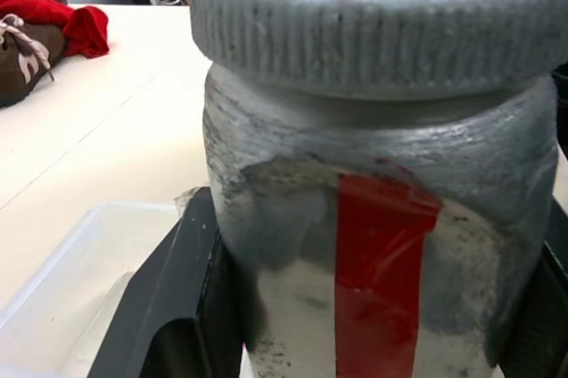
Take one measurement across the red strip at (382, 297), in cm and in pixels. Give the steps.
Actual span: about 1.1 cm
Opposite edges: (334, 296), (418, 299)
Apparent span = sqrt((418 - 334)^2 + (299 - 296)^2) = 84 px
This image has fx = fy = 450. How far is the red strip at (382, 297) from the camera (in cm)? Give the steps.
Distance from the camera = focal length * actual span / apparent span = 450 * 1.1 / 84 = 5.9 cm
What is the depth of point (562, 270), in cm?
6.1
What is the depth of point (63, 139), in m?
0.439
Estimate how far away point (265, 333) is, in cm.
7.1
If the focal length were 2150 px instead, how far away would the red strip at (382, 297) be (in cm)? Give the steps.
Distance from the camera = focal length * actual span / apparent span = 2150 * 1.1 / 84 = 28.2 cm
